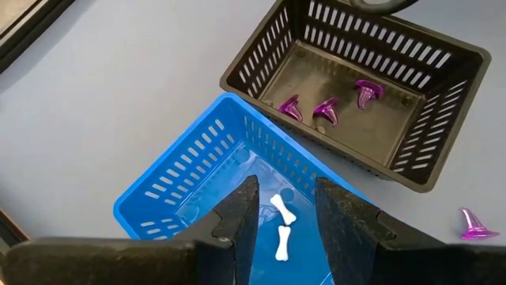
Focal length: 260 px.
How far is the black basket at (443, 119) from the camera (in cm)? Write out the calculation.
True size ≈ 15.4 cm
Edges: (253, 31), (461, 126)
Size in the image = √((461 - 253)² + (126 - 31)²) = 229 px
Depth = focal length · true size / size in the image = 260 · 15.4 / 229 = 17.5 cm
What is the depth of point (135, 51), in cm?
27.1
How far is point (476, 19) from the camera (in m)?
0.238
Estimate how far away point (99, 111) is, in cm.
25.5
